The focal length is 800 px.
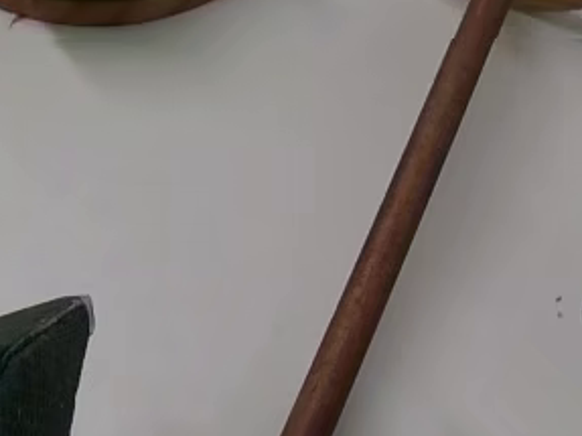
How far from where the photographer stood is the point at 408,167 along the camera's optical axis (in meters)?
0.220

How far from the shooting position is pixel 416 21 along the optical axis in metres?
0.299

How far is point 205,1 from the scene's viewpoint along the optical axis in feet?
0.936

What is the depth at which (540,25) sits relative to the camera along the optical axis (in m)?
0.308

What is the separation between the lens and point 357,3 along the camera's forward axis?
30.0cm

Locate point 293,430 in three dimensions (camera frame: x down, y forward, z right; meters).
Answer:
(0.050, 0.188, 0.001)

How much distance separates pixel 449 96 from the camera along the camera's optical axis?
0.231 meters

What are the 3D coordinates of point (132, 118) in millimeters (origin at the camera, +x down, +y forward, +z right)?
(-32, 260, -51)

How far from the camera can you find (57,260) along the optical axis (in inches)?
9.14

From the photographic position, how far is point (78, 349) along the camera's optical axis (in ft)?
0.321

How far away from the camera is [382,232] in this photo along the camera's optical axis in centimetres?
21.0
